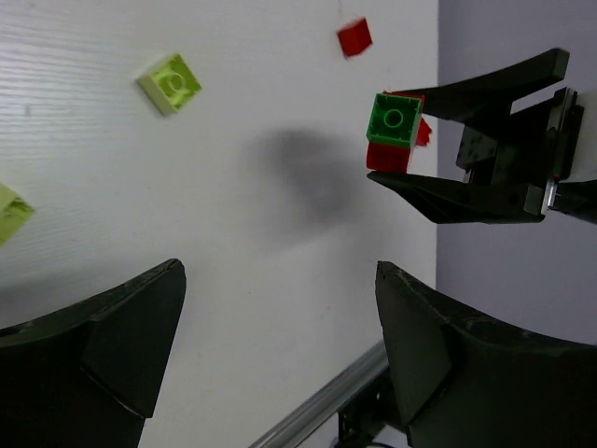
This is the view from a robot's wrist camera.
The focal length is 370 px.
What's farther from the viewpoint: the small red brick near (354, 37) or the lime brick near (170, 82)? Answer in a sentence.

Between the small red brick near (354, 37) and the lime brick near (170, 82), the more distant from the lens is the small red brick.

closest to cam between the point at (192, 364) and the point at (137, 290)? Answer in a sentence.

When the point at (192, 364) and the point at (137, 290) are compared by distance to the camera, the closer is the point at (137, 290).

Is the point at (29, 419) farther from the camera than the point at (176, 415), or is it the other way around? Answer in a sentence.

Given the point at (29, 419) and the point at (176, 415), the farther one from the lens is the point at (176, 415).

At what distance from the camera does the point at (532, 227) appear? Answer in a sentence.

The camera is separated from the point at (532, 227) by 63.6 cm.

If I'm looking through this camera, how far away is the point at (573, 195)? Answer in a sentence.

Relative to the camera, the point at (573, 195) sits at a depth of 26.3 cm.

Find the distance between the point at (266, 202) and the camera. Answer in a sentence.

The point at (266, 202) appears at a camera distance of 37.5 cm.

